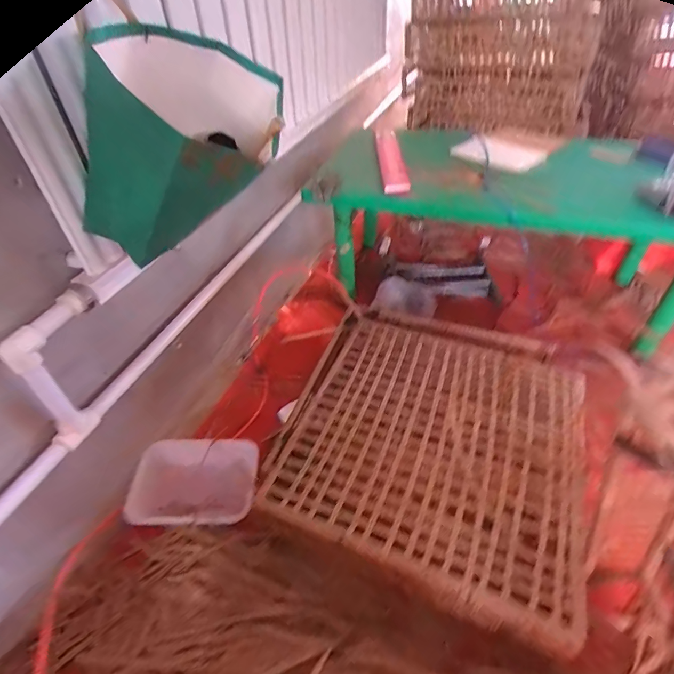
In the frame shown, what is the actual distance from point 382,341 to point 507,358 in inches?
12.89

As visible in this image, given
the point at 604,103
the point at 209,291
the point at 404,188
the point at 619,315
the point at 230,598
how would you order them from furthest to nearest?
1. the point at 604,103
2. the point at 619,315
3. the point at 404,188
4. the point at 209,291
5. the point at 230,598

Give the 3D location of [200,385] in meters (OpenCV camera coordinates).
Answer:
(-0.376, 0.135, 1.136)

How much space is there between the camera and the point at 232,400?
1.107 m

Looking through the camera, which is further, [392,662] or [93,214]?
[392,662]

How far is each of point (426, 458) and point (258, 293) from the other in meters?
0.647

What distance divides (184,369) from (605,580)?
1.036m

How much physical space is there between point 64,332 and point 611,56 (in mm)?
2153

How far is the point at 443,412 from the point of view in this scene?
949 mm

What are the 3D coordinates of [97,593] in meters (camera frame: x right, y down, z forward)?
(-0.480, 0.513, 0.825)

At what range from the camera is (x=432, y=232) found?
1.640m

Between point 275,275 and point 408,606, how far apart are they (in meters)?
0.882

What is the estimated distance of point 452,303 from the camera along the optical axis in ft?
4.777

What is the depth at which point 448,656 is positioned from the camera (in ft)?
2.416

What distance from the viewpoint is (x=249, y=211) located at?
104.0 centimetres

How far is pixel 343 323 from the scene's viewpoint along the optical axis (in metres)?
1.166

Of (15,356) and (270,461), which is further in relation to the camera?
(270,461)

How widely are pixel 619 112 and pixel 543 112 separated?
0.585 m

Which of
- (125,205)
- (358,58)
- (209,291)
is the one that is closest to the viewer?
(125,205)

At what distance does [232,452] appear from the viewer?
0.967 metres

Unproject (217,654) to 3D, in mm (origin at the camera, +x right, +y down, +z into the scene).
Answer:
(-217, 577, 750)

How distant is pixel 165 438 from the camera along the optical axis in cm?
96.7
